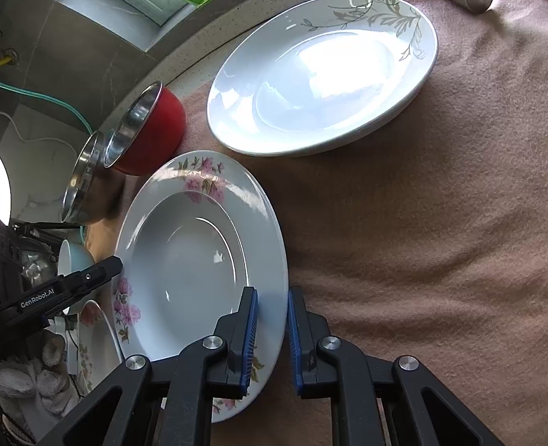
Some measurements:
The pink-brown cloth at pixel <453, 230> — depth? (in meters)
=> 0.101 m
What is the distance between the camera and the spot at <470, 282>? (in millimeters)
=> 90 mm
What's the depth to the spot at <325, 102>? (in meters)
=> 0.160 m
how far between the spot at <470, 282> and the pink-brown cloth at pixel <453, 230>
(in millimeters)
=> 27 mm
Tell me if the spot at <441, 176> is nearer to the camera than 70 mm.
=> nope
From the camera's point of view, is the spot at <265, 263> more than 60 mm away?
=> yep
